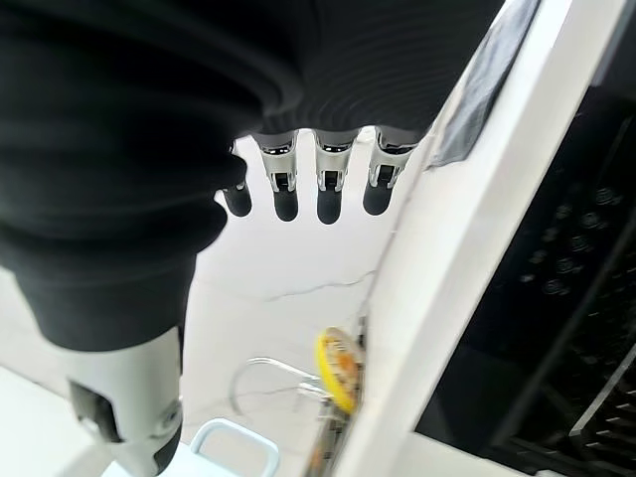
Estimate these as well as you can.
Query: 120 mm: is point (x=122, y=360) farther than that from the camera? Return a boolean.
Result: false
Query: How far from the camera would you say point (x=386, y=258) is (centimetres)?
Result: Point (x=386, y=258) sits about 82.7 cm away.
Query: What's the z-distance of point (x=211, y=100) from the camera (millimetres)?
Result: That's 56 mm.
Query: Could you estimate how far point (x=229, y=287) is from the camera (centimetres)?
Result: About 98.2 cm from the camera.
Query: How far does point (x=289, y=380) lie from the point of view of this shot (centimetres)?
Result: I'd say 102.8 cm.
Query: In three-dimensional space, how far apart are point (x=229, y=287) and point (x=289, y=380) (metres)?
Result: The distance is about 0.364 m.
